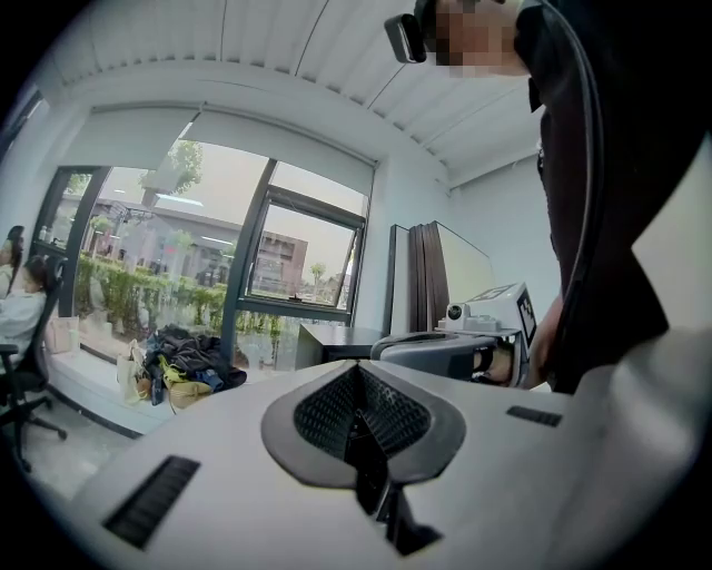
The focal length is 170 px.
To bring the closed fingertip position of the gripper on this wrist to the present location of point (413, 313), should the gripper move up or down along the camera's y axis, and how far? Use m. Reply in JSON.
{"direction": "down", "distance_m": 0.174}

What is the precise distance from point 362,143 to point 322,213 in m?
0.828

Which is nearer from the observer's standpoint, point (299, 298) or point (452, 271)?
point (452, 271)

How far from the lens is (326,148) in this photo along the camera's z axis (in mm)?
1258

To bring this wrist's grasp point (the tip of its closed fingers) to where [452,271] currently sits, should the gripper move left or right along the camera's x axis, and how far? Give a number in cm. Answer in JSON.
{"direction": "right", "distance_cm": 58.7}

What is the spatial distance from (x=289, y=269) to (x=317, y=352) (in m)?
0.881

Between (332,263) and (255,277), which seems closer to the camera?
(255,277)

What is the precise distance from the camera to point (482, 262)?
122.5 cm

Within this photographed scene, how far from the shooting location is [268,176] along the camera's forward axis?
106.0cm

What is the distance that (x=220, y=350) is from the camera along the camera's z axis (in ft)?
2.818

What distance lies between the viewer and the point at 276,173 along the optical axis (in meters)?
1.119

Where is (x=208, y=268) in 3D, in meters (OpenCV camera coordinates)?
(-1.025, -0.084, 0.927)

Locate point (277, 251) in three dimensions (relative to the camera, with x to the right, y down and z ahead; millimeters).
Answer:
(-595, -225, 1169)

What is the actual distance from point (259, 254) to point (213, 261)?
0.339m

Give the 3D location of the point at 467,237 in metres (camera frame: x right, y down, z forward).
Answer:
(1.252, -0.491, 1.652)

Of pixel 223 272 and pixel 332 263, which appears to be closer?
pixel 223 272

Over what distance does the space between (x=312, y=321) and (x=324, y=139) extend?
160.6 centimetres

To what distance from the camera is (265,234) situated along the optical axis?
112.4 cm

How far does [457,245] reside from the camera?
3.497 ft

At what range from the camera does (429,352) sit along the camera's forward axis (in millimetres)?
112

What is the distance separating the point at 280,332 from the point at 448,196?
7.462 feet

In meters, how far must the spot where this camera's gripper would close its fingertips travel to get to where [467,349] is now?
0.083

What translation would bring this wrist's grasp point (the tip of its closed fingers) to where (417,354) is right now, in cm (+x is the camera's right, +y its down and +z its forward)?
(3.6, 0.0, 0.2)

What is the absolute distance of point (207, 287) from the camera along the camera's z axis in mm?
916

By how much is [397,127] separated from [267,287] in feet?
6.443
